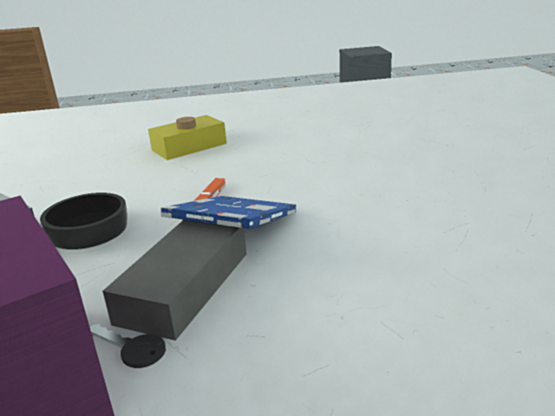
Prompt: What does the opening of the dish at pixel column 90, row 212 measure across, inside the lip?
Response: 6.2 cm.

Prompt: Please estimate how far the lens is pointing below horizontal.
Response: 26 degrees.

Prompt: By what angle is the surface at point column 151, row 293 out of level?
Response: 0 degrees.

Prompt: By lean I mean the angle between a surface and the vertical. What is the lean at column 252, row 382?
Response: 90 degrees.

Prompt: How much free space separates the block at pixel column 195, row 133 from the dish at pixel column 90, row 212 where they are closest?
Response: 13.0 cm.

